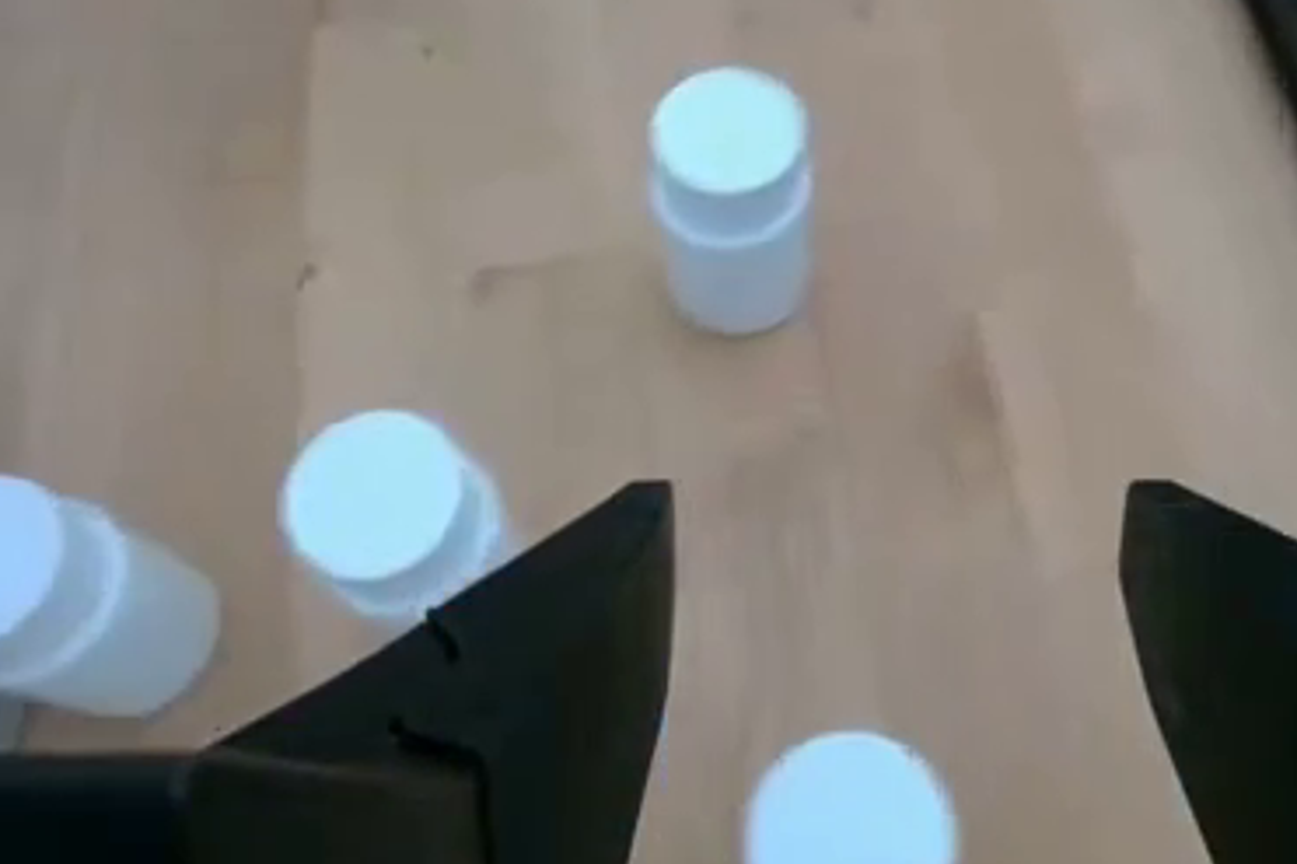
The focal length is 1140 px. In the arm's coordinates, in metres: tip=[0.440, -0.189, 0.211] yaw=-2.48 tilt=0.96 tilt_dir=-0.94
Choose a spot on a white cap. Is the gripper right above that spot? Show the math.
White cap: at (854, 827)
Spot straight below the gripper: (808, 806)
Error right in the picture ≈ 0.009 m
Error up in the picture ≈ -0.003 m
Picture right, in the arm's axes = (cos(yaw), sin(yaw)) = (cos(-2.48), sin(-2.48)) = (-0.789, -0.614)
Picture up, in the arm's axes = (-sin(yaw), cos(yaw)) = (0.614, -0.789)
Move = error right × picture right + error up × picture up = 0.009 × (-0.789, -0.614) + (-0.003) × (0.614, -0.789) = (-0.009, -0.003) m
New position = tip + move = (0.440, -0.189) + (-0.009, -0.003) = (0.431, -0.192) m
Distance to move = √((-0.009)² + (-0.003)²) = 0.009 m
Lined up (within 0.02 m)? 0.009 < 0.02, so yes
